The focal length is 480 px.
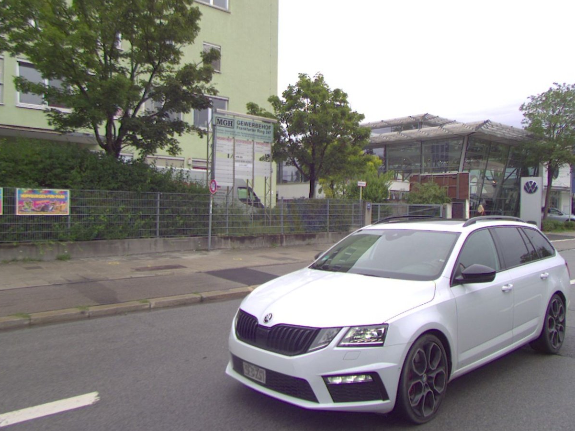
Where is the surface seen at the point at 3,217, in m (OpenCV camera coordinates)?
(-6.63, 0.04, 10.75)

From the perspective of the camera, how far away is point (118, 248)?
12485mm

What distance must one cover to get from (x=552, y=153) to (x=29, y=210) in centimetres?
3635

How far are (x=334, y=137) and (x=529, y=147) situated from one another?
1006 inches

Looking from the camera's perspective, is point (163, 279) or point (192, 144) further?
point (192, 144)

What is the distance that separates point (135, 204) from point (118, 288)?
16.8 feet

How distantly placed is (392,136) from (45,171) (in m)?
31.6

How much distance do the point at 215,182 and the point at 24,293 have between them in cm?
861

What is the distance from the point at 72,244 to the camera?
11596 mm

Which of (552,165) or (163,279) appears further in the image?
(552,165)

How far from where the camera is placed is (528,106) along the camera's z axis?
37302 millimetres

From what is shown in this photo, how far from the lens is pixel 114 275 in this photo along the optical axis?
30.6 ft

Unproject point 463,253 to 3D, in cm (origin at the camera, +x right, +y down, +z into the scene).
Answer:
(150, 31, 416)

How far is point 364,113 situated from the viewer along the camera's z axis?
1691cm

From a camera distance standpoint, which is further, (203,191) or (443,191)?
(443,191)

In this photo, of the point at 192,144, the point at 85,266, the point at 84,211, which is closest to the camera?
the point at 85,266

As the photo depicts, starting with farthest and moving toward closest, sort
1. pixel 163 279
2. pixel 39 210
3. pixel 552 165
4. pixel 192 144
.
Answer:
pixel 552 165, pixel 192 144, pixel 39 210, pixel 163 279

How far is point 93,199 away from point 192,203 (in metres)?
3.09

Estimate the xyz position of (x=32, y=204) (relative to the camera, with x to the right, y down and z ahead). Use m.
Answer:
(-6.06, -0.27, 11.00)

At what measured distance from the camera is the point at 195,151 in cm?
2488

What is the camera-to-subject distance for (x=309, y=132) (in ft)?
64.0

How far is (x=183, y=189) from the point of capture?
46.8ft

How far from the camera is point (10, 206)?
10.9m
